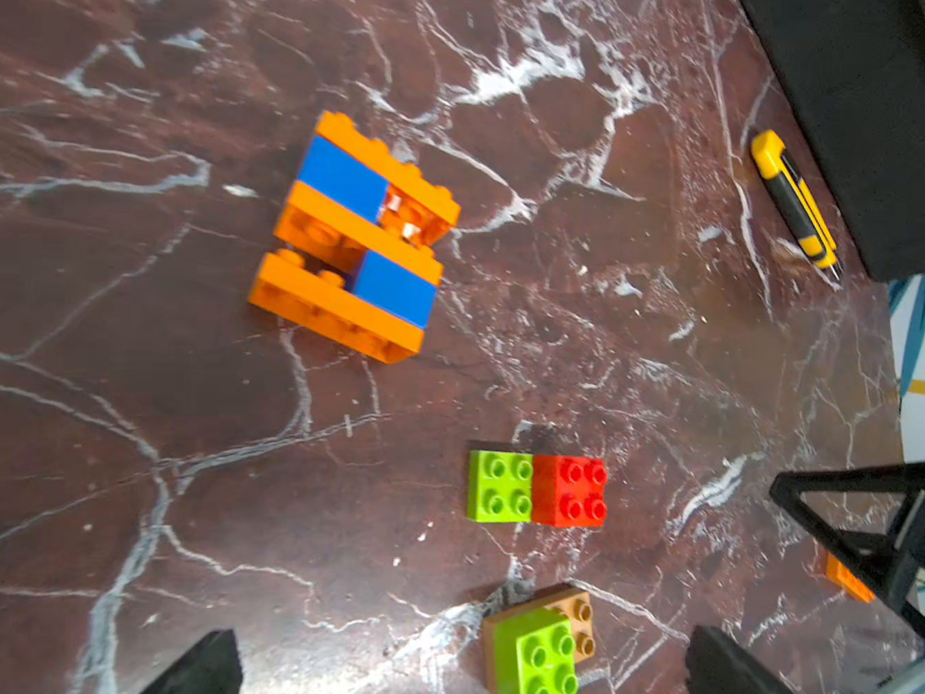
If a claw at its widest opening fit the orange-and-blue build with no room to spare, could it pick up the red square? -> yes
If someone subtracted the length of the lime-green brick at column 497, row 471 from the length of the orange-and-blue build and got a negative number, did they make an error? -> yes
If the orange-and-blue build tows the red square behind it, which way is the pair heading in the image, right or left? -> left
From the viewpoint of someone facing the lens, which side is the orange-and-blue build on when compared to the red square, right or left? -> right
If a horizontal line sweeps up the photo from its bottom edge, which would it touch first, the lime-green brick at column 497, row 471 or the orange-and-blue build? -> the lime-green brick
